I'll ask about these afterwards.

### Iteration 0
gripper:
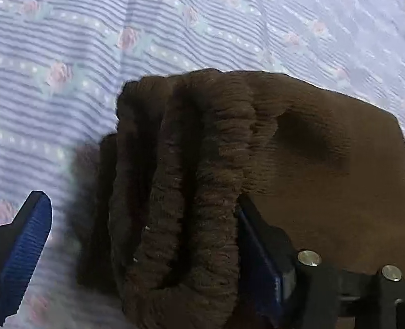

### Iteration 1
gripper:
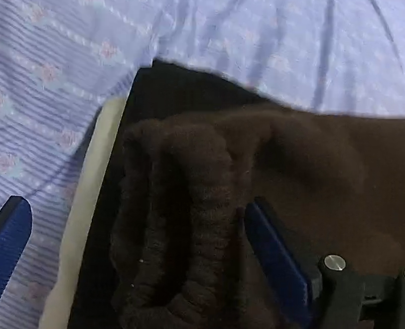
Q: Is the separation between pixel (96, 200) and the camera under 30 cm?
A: Yes.
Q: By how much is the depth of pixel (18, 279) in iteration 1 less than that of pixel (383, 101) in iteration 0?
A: 17.6 cm.
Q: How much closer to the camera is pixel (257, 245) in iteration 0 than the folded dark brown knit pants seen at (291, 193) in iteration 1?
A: 5.7 cm.
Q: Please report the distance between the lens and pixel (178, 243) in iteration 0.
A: 10.4 cm.
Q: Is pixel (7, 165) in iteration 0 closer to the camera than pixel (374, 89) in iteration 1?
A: Yes.
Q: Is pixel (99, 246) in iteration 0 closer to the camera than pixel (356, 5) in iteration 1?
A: Yes.
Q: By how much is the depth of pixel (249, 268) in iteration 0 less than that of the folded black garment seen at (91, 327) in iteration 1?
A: 8.8 cm.
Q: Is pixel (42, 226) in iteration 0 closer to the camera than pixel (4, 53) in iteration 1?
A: Yes.
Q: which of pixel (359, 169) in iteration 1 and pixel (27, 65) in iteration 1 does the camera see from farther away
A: Pixel (27, 65) in iteration 1.
